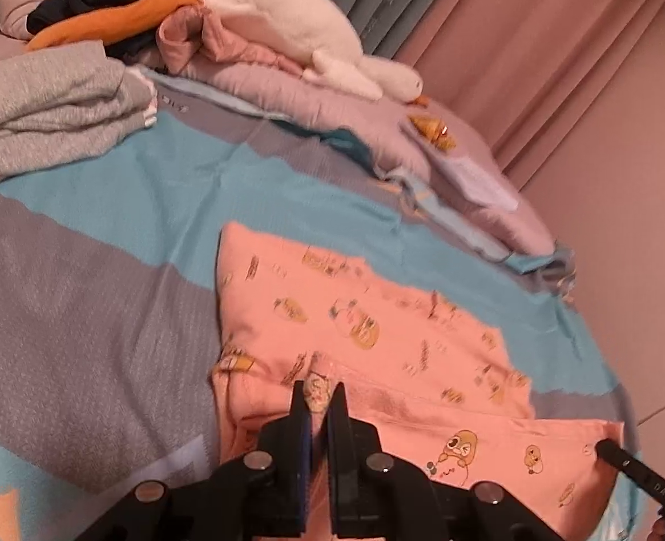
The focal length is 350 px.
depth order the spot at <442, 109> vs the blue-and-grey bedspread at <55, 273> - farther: the spot at <442, 109>
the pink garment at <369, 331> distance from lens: 299 mm
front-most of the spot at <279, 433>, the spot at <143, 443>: the spot at <279, 433>
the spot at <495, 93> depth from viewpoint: 1265 mm
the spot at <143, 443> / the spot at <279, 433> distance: 114 mm
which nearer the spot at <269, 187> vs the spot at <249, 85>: the spot at <269, 187>
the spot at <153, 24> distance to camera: 413 mm
